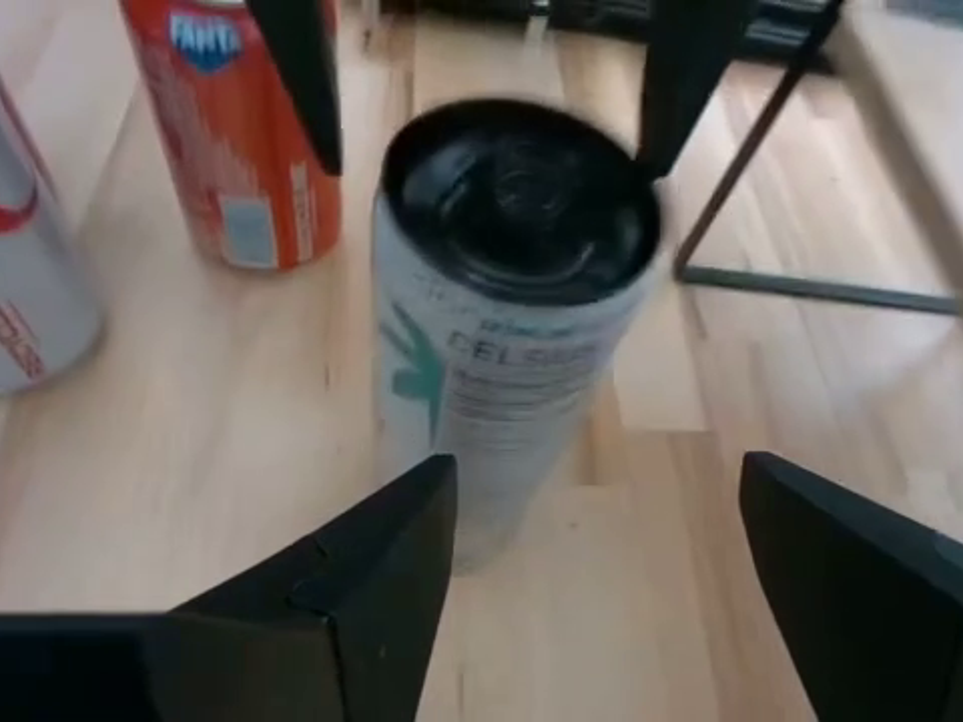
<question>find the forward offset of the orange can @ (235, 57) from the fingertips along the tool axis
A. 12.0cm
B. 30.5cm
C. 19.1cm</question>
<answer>A</answer>
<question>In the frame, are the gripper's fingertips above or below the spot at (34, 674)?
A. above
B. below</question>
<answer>A</answer>
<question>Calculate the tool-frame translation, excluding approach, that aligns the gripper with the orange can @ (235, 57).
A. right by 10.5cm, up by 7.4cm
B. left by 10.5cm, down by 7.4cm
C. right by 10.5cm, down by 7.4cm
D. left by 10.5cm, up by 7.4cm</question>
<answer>D</answer>
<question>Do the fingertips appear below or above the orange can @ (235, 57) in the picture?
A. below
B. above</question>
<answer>A</answer>
